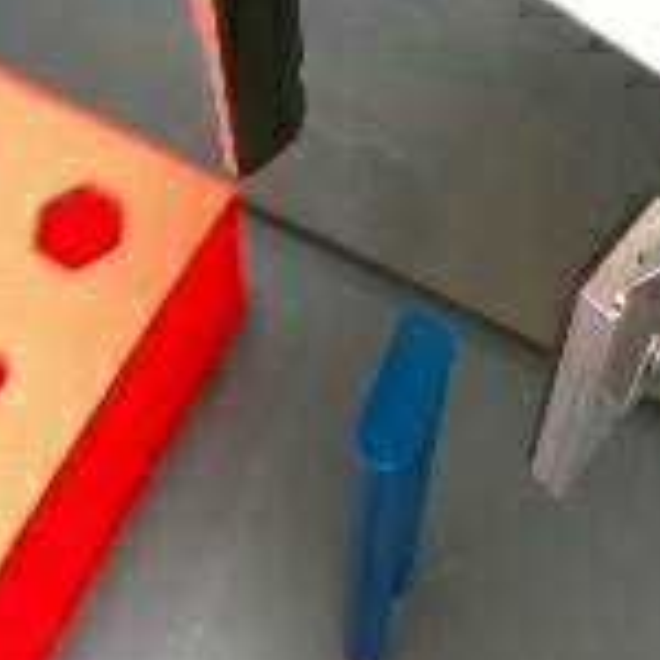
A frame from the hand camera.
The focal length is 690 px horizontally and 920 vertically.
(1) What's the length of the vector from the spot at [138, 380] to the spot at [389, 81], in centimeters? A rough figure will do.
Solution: 15 cm
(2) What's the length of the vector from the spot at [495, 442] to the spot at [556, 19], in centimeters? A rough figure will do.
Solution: 13 cm
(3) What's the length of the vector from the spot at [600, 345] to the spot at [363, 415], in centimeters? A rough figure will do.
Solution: 6 cm
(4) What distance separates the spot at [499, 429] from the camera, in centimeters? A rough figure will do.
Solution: 28 cm
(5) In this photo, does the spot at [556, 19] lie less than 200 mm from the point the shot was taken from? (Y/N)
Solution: N
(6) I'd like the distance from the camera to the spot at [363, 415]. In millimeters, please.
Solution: 163 mm
